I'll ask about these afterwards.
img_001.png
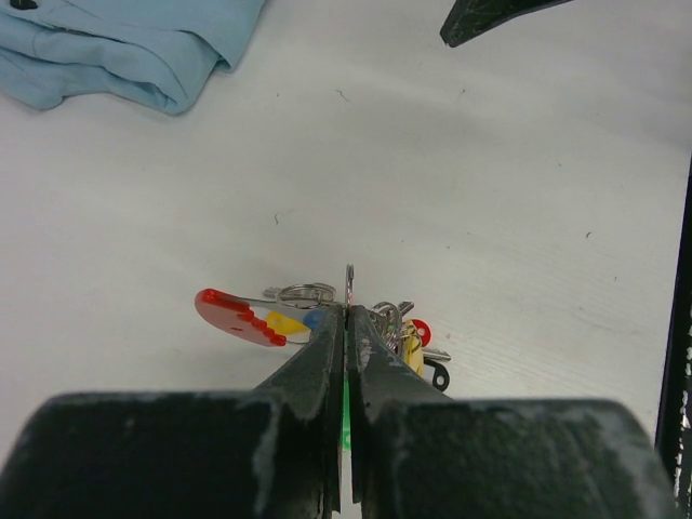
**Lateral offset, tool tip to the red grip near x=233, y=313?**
0.052 metres to the left

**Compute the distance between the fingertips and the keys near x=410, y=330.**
0.154 metres

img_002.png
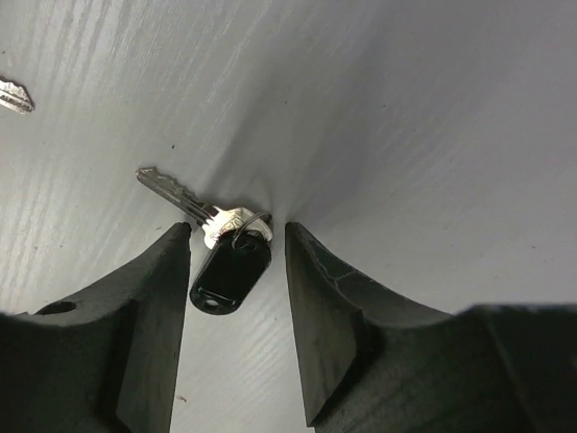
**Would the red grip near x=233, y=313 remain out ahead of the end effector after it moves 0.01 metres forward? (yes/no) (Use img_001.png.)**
Yes

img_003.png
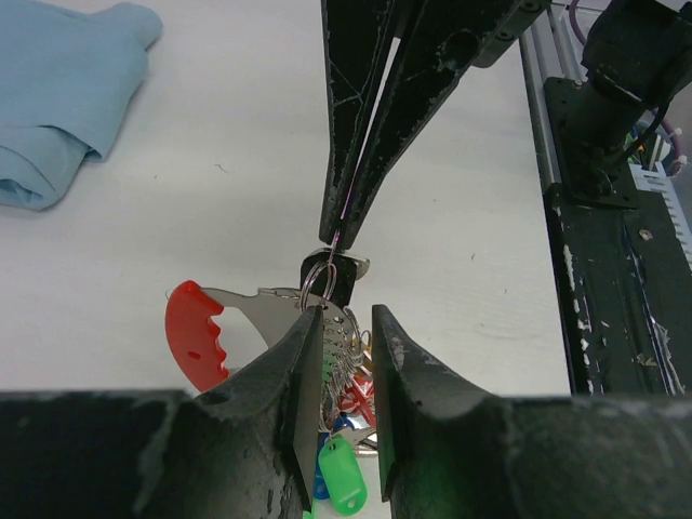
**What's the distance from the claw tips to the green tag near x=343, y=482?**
0.143 metres

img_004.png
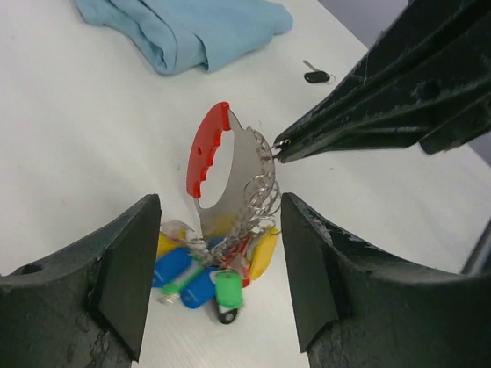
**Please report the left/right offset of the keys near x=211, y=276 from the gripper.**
0.009 metres to the left

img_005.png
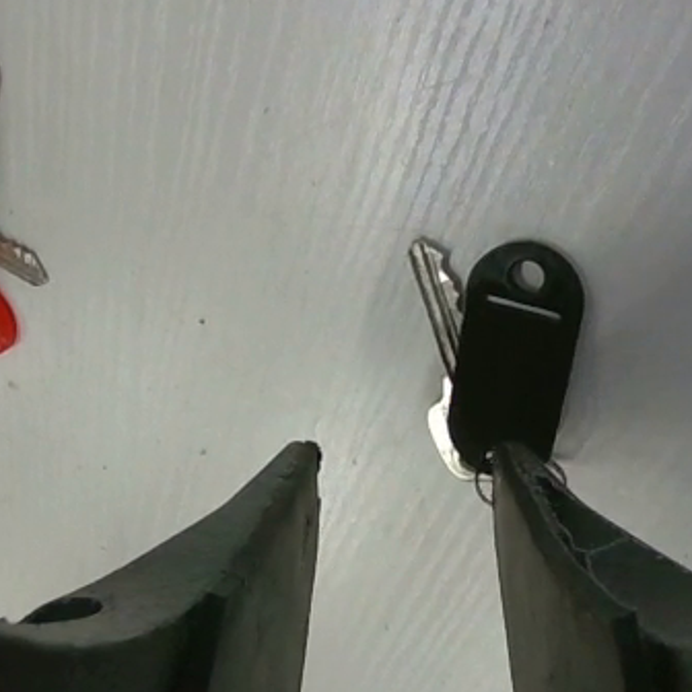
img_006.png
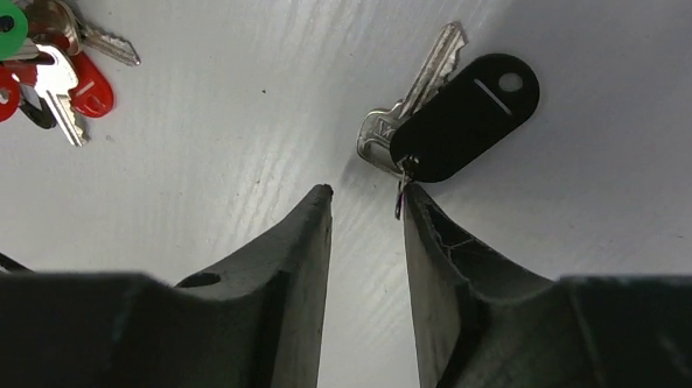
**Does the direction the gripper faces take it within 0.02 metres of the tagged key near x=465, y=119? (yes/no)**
No

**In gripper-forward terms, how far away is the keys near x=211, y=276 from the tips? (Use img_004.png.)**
0.027 metres

